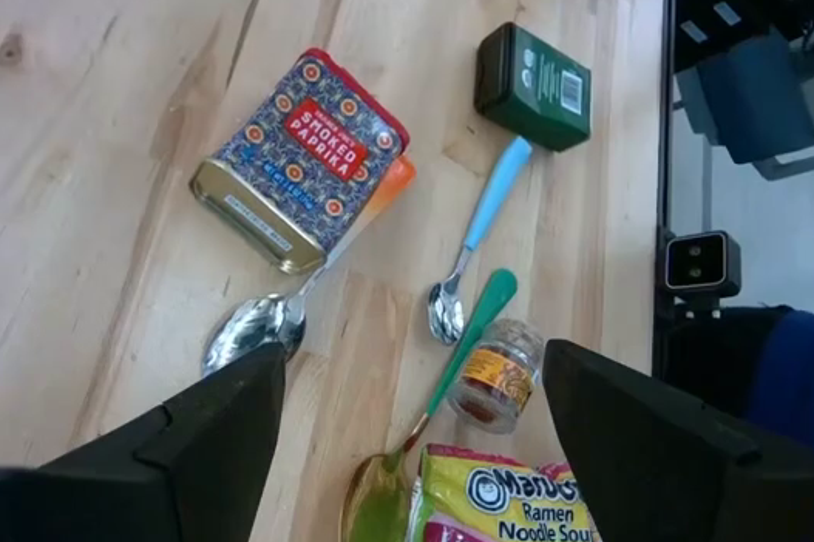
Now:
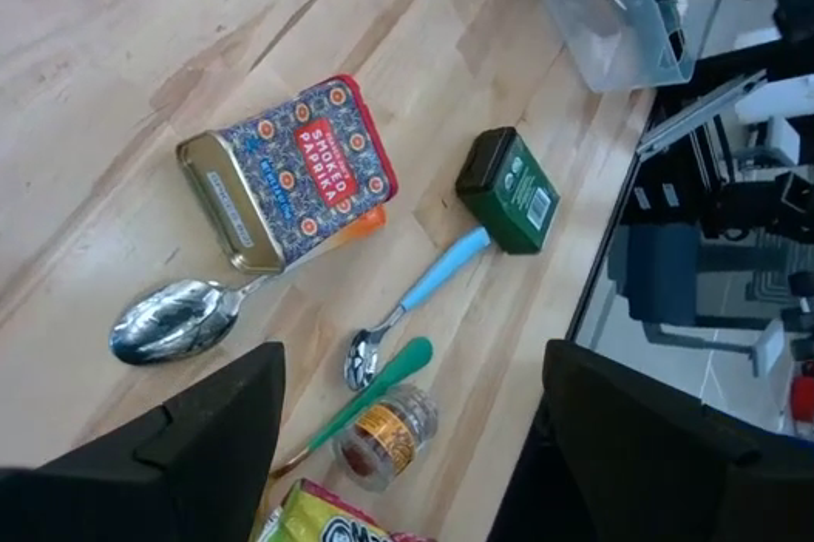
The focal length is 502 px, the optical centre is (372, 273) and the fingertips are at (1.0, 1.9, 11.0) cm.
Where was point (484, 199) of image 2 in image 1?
[509, 108]
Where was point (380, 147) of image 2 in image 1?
[374, 102]
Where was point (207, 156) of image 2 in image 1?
[216, 182]
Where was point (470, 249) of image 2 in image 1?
[514, 164]
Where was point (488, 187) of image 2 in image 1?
[508, 93]
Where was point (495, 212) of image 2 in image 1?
[525, 116]
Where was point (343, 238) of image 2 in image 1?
[380, 204]
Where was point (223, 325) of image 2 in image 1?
[296, 330]
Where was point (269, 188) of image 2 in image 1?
[281, 187]
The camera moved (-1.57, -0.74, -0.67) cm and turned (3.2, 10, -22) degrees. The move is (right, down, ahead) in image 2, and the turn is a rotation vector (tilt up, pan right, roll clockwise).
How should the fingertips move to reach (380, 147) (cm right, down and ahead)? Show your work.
Same point in image 1: (374, 102)
Lens distortion: small
Corrected for the turn = (374, 102) rotated by (-3.2, -10, 22) degrees = (347, 128)
Shift in x = 347 - 380 = -33 px
Pixels from centre = 347 - 372 = -25 px
Depth = (focal length × move right - pixels from centre × move ahead) / shift = (502 × (-1.57) - (-25) × (-0.67)) / (-33) = (-788.14 - 16.75) / (-33) = -804.89 / (-33) = 24.4 cm
Right of the camera = (x - centre x) × depth / focal length = (380 - 372) × 24.4 / 502 = 0.4 cm
Down from the camera = (y - centre y) × depth / focal length = (147 - 273) × 24.4 / 502 = -6.1 cm
Offset = (right, down, depth) - fingertips = (0.4, -6.1, 24.4) - (1.0, 1.9, 11.0) = (-0.6, -8.0, 13.4) cm
Would closing now pinch that exact spot? no
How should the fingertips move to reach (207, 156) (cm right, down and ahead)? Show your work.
Same point in image 1: (216, 182)
Lens distortion: small
Corrected for the turn = (216, 182) rotated by (-3.2, -10, 22) degrees = (162, 134)
Shift in x = 162 - 207 = -45 px
Pixels from centre = 162 - 372 = -210 px
Depth = (focal length × move right - pixels from centre × move ahead) / shift = (502 × (-1.57) - (-210) × (-0.67)) / (-45) = (-788.14 - 140.7) / (-45) = -928.84 / (-45) = 20.6 cm
Right of the camera = (x - centre x) × depth / focal length = (207 - 372) × 20.6 / 502 = -6.8 cm
Down from the camera = (y - centre y) × depth / focal length = (156 - 273) × 20.6 / 502 = -4.8 cm
Offset = (right, down, depth) - fingertips = (-6.8, -4.8, 20.6) - (1.0, 1.9, 11.0) = (-7.8, -6.7, 9.6) cm
Would closing now pinch that exact spot? no
